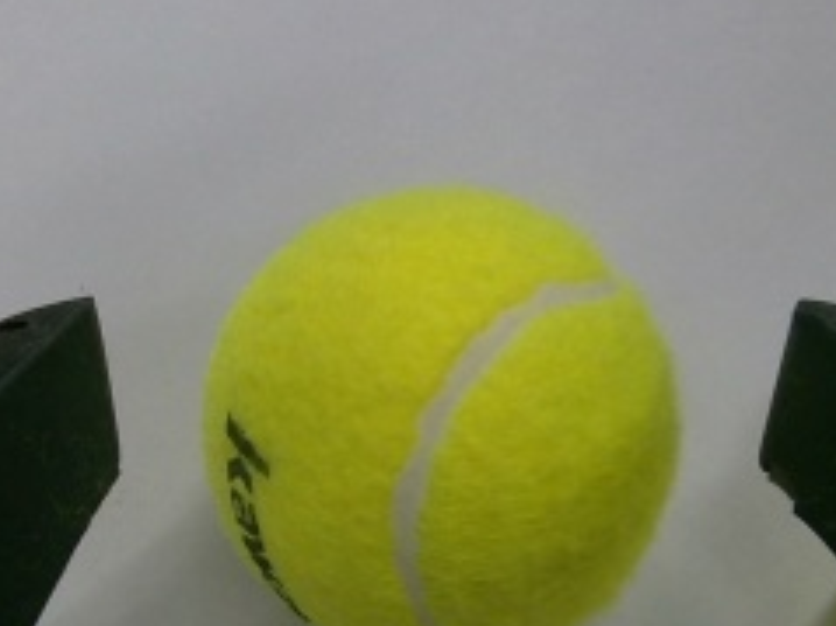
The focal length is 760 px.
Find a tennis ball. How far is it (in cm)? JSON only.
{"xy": [438, 424], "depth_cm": 7.8}
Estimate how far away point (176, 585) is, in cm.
12.9
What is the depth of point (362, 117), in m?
0.175
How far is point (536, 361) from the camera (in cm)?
8.0
